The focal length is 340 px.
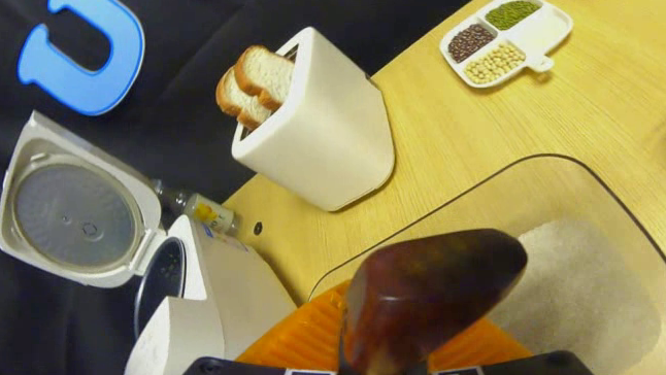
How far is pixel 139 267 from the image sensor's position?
46.3cm

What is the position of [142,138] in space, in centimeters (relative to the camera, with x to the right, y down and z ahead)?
(-41.8, -10.1, 62.7)

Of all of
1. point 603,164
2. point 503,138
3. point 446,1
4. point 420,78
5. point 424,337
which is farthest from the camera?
point 446,1

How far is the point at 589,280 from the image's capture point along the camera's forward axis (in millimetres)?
178

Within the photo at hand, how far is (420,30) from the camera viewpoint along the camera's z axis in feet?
1.84

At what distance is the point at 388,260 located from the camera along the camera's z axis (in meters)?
0.07

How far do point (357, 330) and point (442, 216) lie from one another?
256 millimetres

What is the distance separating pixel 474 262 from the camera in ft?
0.20

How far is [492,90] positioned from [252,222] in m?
0.47

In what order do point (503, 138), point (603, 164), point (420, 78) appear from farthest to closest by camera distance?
point (420, 78), point (503, 138), point (603, 164)

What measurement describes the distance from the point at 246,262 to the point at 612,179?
15.36 inches

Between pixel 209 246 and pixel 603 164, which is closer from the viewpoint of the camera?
pixel 603 164

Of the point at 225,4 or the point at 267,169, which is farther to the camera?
the point at 225,4

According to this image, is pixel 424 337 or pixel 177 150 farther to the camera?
pixel 177 150

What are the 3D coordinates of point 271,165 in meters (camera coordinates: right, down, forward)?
(-0.066, -0.025, 0.349)

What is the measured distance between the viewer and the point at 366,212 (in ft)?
1.31

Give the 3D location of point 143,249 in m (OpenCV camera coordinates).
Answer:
(-0.285, 0.116, 0.431)

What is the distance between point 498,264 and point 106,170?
0.42 metres

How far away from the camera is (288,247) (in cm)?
48.1

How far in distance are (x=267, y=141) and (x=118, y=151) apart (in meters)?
0.52

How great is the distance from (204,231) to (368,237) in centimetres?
19.8

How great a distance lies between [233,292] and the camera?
0.30m

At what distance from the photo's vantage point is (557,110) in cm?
26.1
